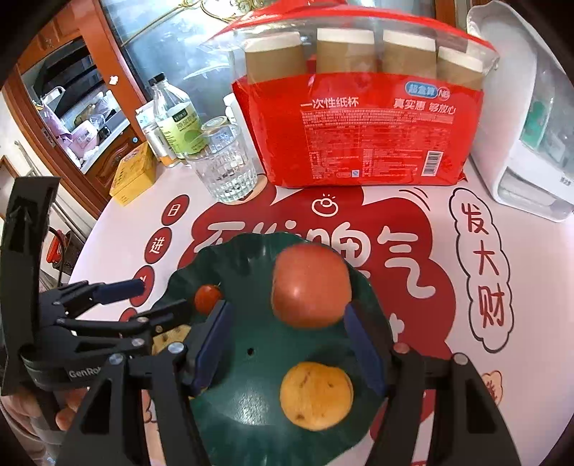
To grasp the red apple near column 310, row 285, what opening width is needed (centimeters)? Just the number.
Answer: 5.8
Please report the distance between the lens and the small orange-yellow fruit near column 316, row 394. In centimeters, please. Just the number.
Answer: 11.7
What's farther from the viewpoint: the dark green plate near column 243, row 394 or the small tomato near column 207, row 298?
Answer: small tomato
